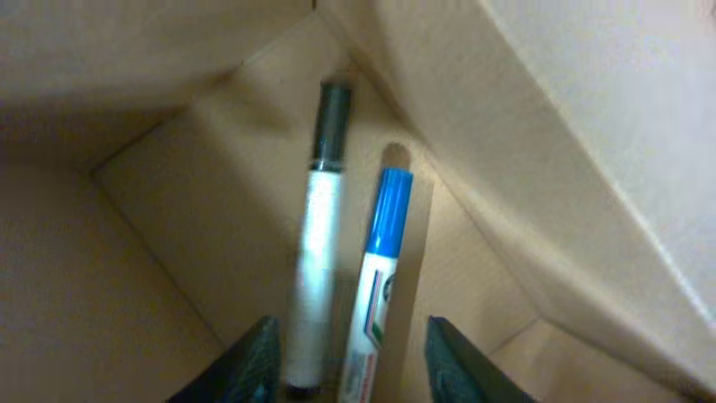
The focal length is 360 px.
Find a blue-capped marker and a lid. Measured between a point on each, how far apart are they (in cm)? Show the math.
Blue-capped marker: pixel (384, 244), depth ≈ 15.8 cm
Lid: pixel (396, 180), depth ≈ 16.0 cm
Offset across the image ≈ 2.8 cm
Depth offset = 16.0 - 15.8 = 0.2 cm
Total distance = √(offset across the image² + depth offset²) = √(2.8² + 0.2²) = 2.8 cm
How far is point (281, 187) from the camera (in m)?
0.172
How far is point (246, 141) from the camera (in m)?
0.171
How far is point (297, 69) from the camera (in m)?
0.171
